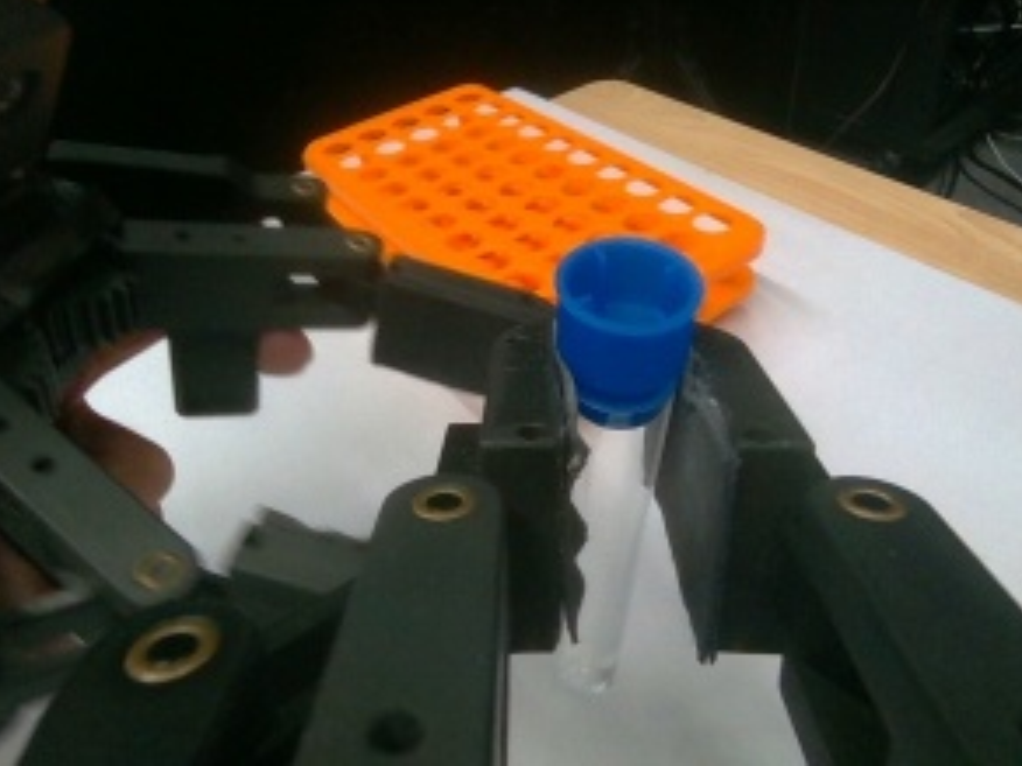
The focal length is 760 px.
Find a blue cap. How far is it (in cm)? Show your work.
Location: (628, 285)
Edges: (630, 239), (630, 424)
Apparent size = 424 − 239 = 185 px
True size ≈ 2.1 cm
Distance = focal length × true size ÷ apparent size = 760 × 2.1 ÷ 185 = 8.6 cm
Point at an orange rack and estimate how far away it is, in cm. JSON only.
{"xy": [481, 183], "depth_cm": 38.2}
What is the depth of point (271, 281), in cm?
15.1
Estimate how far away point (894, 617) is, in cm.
5.5
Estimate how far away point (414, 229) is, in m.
0.36
